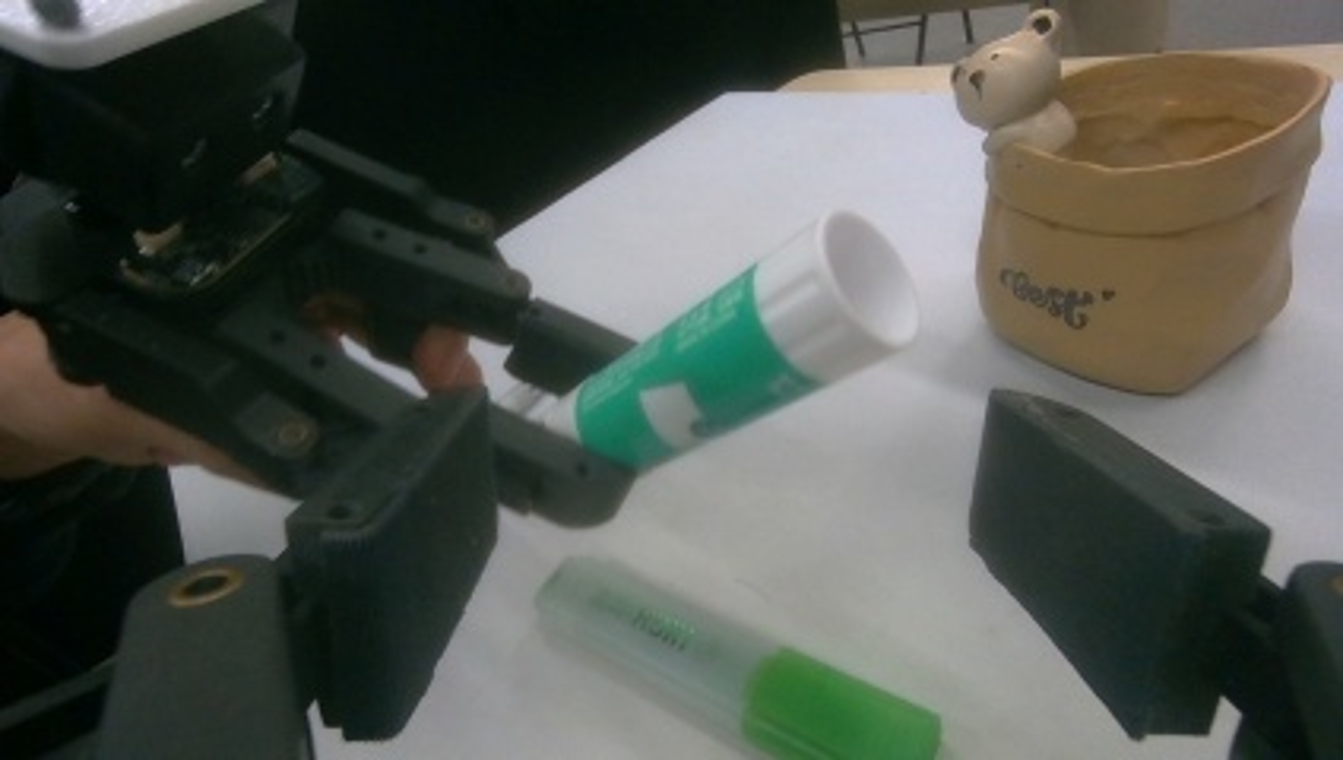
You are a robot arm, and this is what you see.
**Question:** After a top-bottom mirror of this image, would the paper-bag pot at [1135, 239] sit in the left or right half?
[A] left
[B] right
**Answer:** B

**Question:** Left or right: which direction should I push the paper-bag pot at [1135, 239] to widen its gap from the photo's centre line?
[A] right
[B] left
**Answer:** A

